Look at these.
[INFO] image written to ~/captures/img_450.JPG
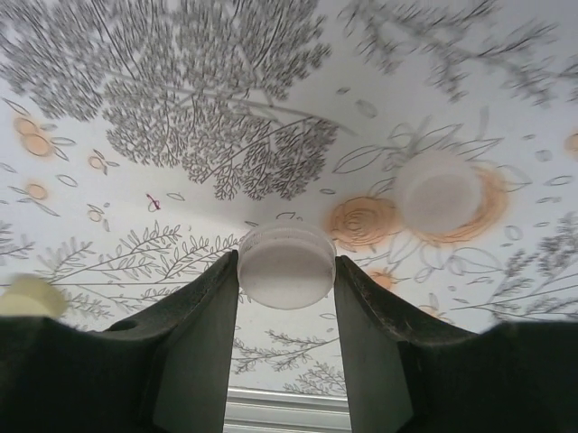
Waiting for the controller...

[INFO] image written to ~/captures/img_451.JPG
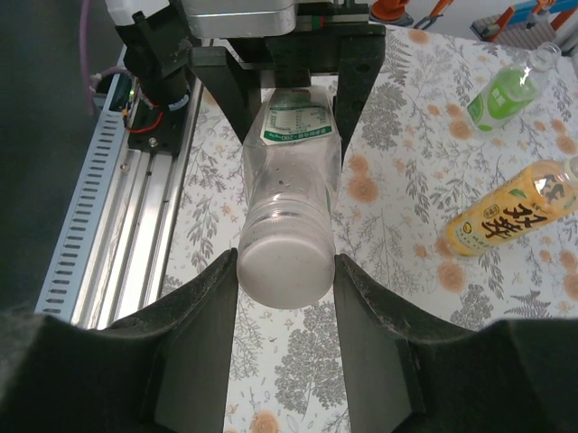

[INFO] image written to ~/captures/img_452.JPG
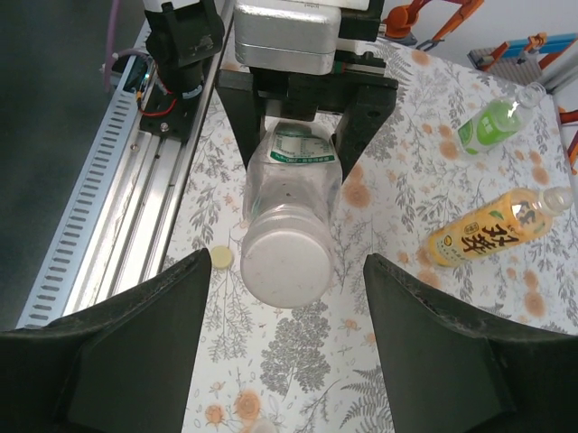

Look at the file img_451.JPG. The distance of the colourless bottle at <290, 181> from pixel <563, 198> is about 32 cm.
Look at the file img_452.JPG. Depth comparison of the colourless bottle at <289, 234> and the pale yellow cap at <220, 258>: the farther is the pale yellow cap.
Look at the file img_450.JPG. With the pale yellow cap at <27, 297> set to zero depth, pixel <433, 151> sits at -4 cm.
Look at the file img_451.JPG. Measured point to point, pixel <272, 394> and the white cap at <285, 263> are 32 cm apart.
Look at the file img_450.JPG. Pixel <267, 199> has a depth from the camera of 15 cm.
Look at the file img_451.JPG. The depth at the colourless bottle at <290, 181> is 17 cm.
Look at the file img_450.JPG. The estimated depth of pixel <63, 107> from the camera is 14 cm.
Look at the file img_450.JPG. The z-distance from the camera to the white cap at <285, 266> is 14 cm.
